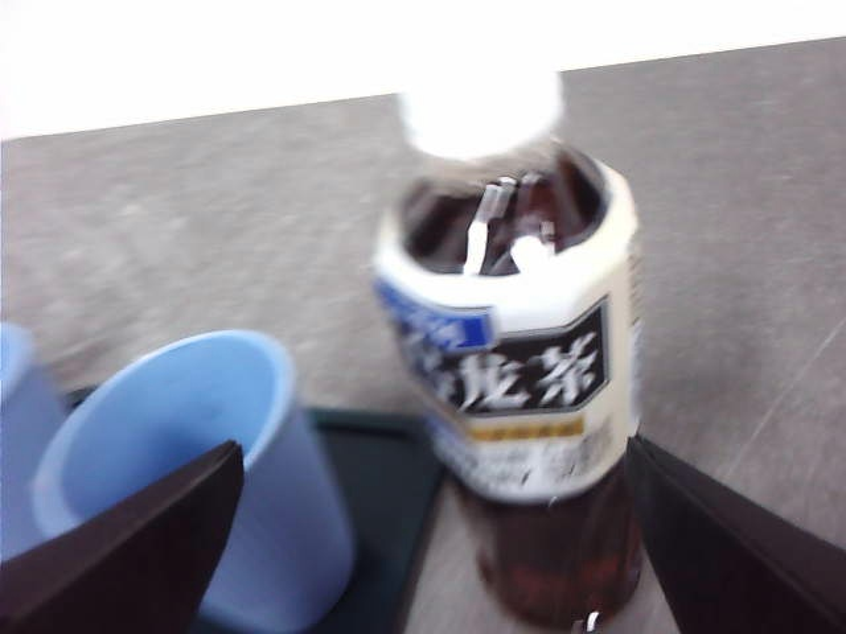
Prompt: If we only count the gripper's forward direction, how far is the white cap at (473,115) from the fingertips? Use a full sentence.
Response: The along-axis distance from the fingertips to the white cap at (473,115) works out to 0.3 inches.

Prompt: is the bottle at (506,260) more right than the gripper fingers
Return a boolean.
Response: true

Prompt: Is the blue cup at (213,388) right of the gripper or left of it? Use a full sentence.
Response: To reach the blue cup at (213,388), the hand has to go left.

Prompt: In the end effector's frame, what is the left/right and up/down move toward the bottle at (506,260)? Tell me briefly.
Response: The gripper should go 0.6 inches right and 1.5 inches up.

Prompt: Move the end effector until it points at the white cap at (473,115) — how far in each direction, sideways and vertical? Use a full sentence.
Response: Getting the TCP in line with the white cap at (473,115) takes 0.2 inches right and 2.6 inches up.

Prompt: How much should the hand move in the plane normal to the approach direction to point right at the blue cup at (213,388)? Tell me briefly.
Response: Move 3.5 inches left and 1.6 inches down.

